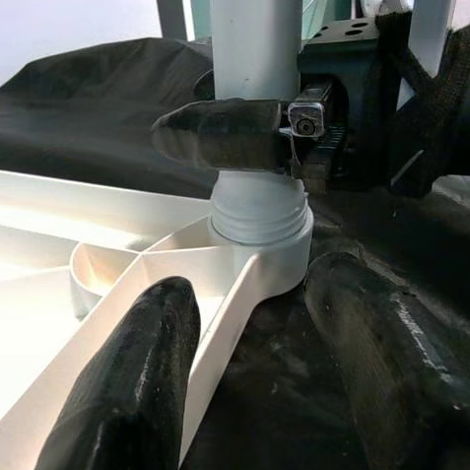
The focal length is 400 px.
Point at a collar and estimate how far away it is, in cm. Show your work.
Position in the image: (259, 211)
Edges: (212, 207), (308, 210)
Span in the image = √((308 − 212)² + (210 − 207)²) = 96 px
True span ≈ 4.8 cm
Distance from the camera = focal length × true span / span in the image = 400 × 4.8 / 96 = 20.0 cm
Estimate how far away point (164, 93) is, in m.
0.438
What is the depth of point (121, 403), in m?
0.057
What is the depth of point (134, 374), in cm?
6.2
